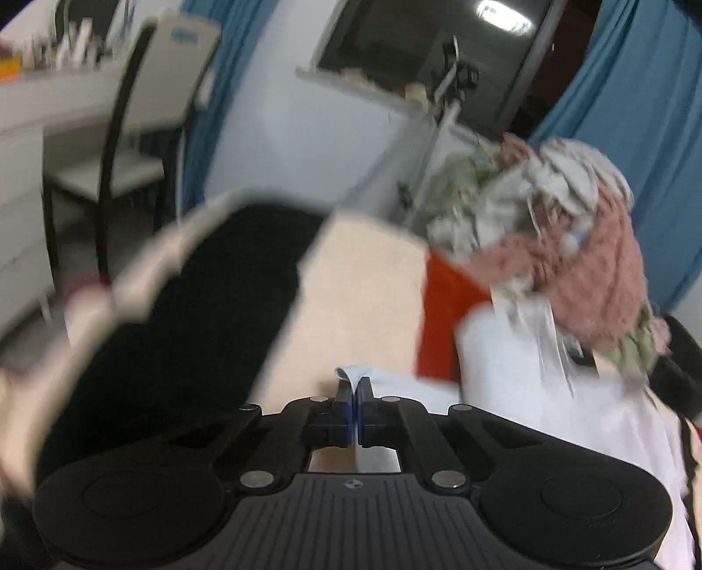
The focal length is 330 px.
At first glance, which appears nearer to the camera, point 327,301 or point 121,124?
point 327,301

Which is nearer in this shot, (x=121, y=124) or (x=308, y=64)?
(x=121, y=124)

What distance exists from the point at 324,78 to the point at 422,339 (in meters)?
1.388

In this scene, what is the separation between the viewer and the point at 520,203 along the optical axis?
0.855 metres

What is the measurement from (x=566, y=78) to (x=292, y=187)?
1470 millimetres

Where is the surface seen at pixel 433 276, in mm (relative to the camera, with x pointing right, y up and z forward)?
(85, 30, 350)

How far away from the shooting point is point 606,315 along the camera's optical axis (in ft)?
2.663

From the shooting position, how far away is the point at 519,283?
897 millimetres

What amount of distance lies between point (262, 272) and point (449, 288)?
0.648ft

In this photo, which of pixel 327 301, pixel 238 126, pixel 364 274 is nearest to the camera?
pixel 327 301

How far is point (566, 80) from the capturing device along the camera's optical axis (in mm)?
1034

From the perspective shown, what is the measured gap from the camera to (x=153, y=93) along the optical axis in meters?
0.673

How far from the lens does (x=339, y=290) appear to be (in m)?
0.277

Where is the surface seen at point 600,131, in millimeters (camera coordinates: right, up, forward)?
(1065, 743, 966)

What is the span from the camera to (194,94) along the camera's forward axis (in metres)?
0.858

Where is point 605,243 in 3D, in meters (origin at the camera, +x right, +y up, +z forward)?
(0.721, 0.172, 0.727)

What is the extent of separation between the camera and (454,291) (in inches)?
13.41

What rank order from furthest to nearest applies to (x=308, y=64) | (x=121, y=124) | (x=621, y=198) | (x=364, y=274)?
(x=308, y=64), (x=621, y=198), (x=121, y=124), (x=364, y=274)

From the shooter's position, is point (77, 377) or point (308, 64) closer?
point (77, 377)

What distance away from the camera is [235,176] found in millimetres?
1480

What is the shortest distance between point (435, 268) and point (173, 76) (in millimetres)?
969

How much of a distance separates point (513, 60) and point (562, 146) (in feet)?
1.871

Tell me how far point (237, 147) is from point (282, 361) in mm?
1546
